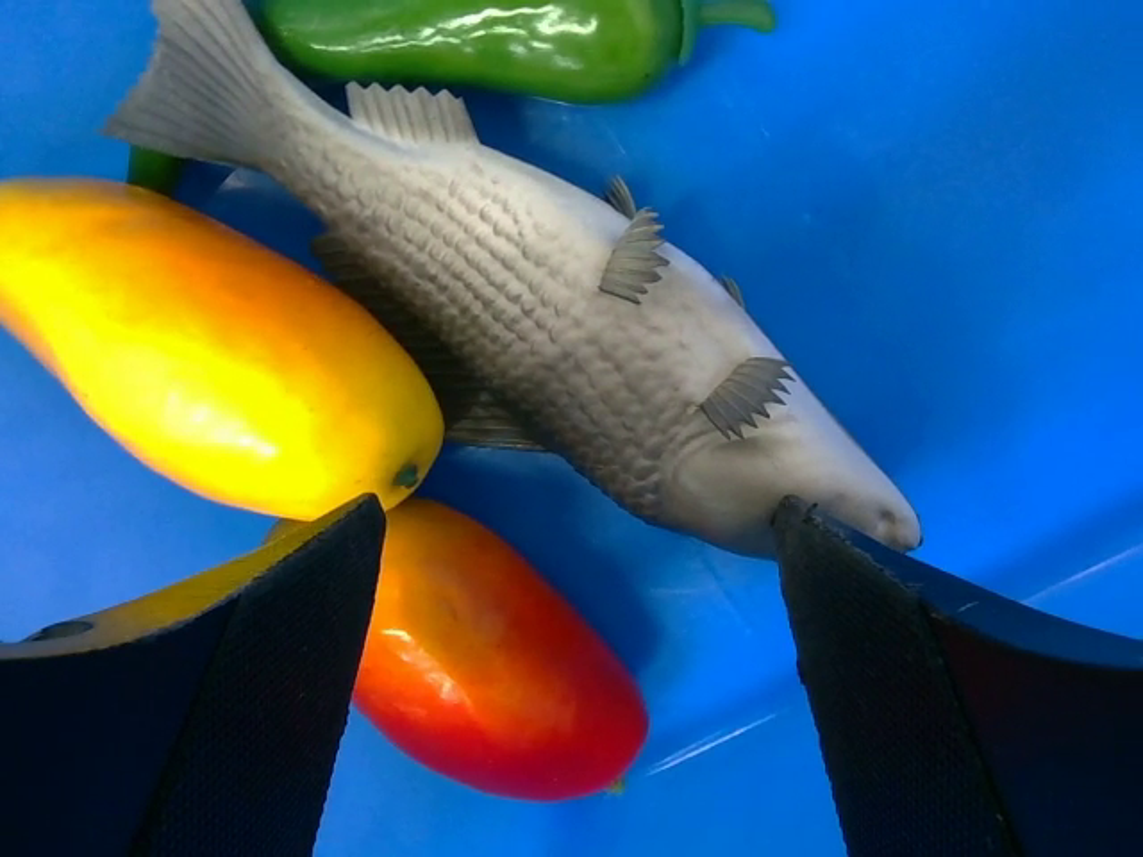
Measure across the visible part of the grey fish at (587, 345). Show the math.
Actual span ≈ 19.9 cm
Edges: (138, 84), (920, 540)
Apparent span = √((920 − 138)² + (540 − 84)²) = 905 px
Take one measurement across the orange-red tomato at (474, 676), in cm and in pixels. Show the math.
Actual span ≈ 5.6 cm
Edges: (402, 749), (557, 593)
Apparent span = √((557 − 402)² + (749 − 593)²) = 220 px
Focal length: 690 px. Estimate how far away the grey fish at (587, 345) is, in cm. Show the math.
Depth = focal length × actual span / apparent span = 690 × 19.9 / 905 = 15.2 cm
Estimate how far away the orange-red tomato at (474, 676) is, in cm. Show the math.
Depth = focal length × actual span / apparent span = 690 × 5.6 / 220 = 17.6 cm
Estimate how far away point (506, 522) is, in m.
0.203
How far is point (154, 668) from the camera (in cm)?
6.9
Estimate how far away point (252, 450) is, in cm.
14.1
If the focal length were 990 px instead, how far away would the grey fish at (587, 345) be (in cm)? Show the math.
Depth = focal length × actual span / apparent span = 990 × 19.9 / 905 = 21.8 cm
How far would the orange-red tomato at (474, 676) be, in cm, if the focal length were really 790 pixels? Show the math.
Depth = focal length × actual span / apparent span = 790 × 5.6 / 220 = 20.1 cm
